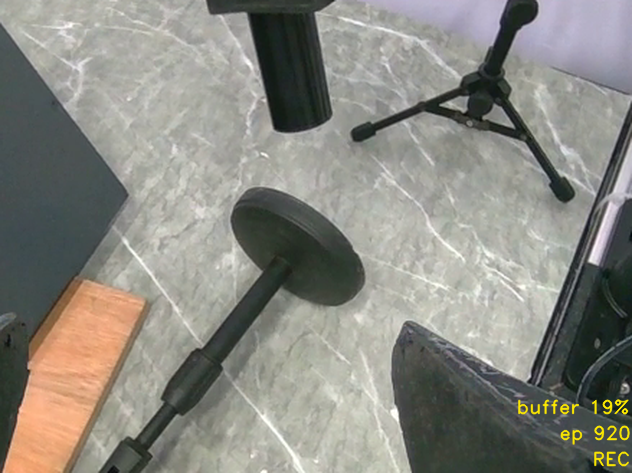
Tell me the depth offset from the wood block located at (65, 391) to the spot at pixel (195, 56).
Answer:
about 23.1 cm
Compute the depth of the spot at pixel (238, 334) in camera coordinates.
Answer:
about 42.7 cm
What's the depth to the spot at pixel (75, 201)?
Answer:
about 45.4 cm
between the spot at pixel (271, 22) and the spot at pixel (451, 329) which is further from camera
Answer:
the spot at pixel (451, 329)
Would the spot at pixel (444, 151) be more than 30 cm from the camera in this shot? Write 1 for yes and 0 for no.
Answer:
1
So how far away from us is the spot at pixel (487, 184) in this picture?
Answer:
about 58.6 cm
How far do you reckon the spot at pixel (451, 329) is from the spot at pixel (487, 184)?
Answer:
about 15.6 cm
